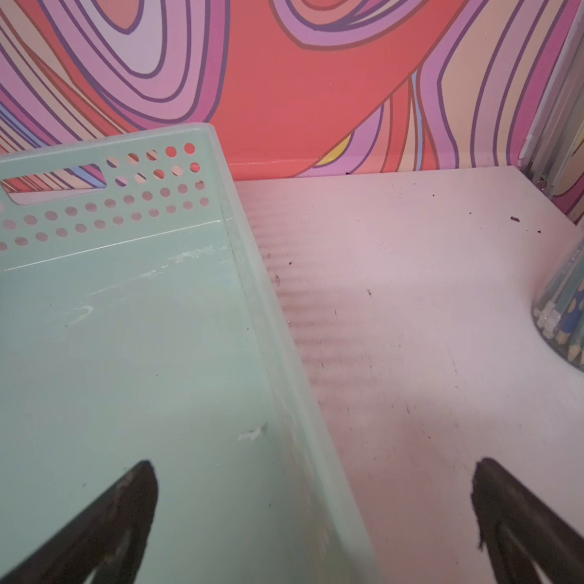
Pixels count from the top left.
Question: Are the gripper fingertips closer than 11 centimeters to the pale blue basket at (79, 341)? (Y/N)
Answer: N

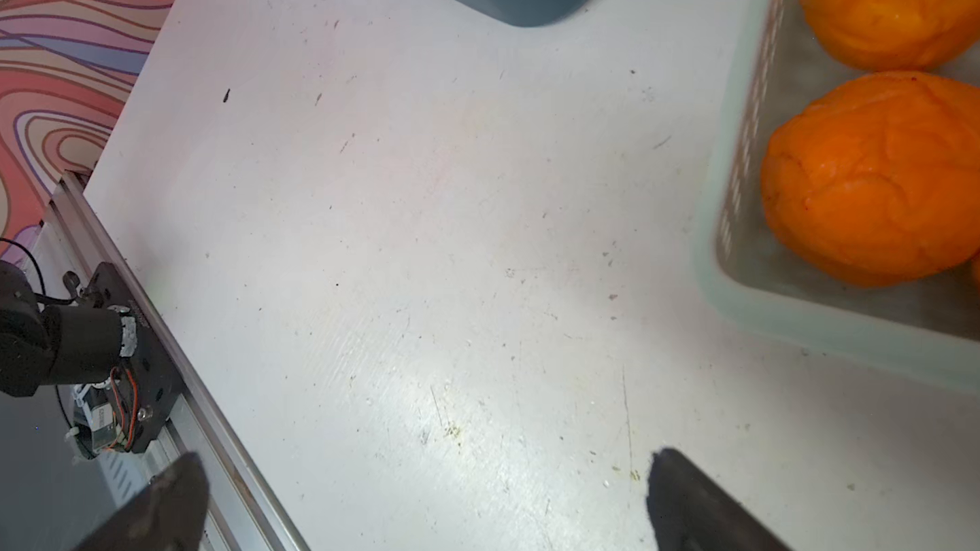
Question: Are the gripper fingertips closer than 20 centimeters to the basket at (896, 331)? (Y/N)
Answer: Y

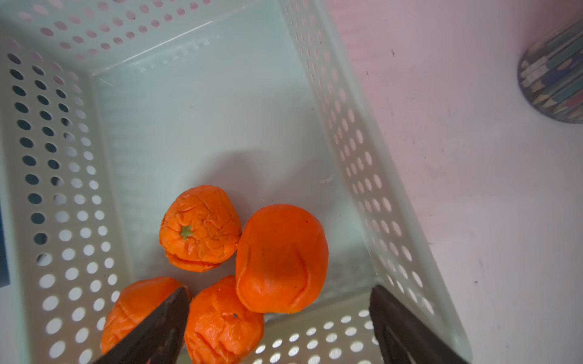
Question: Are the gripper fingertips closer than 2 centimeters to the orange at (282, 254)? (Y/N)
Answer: N

